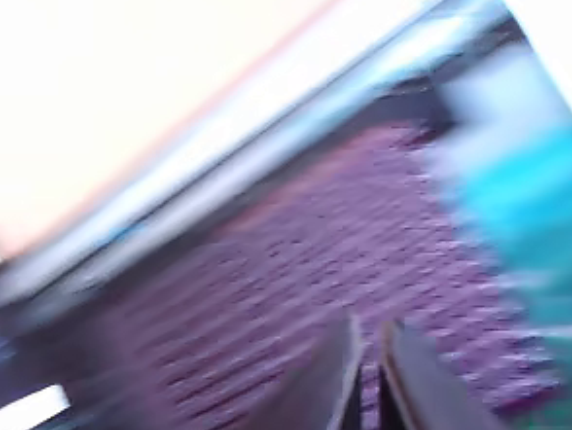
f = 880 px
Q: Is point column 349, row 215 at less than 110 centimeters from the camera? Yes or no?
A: Yes
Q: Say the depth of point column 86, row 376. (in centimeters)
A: Approximately 74.3 centimeters
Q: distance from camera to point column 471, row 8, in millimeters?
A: Approximately 492 millimeters
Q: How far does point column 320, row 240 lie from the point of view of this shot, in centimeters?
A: Approximately 58.2 centimeters
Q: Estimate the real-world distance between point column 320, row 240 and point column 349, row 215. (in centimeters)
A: Approximately 3.0 centimeters
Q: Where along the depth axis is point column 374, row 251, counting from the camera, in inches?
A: Approximately 21.9 inches
